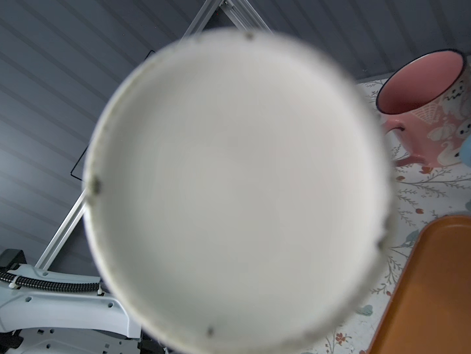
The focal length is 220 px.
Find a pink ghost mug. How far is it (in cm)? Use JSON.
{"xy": [431, 110], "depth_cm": 25.0}
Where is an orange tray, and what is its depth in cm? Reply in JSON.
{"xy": [463, 337], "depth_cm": 21.8}
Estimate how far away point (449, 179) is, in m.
0.297
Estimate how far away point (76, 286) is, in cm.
29.4
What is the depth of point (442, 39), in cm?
38.8
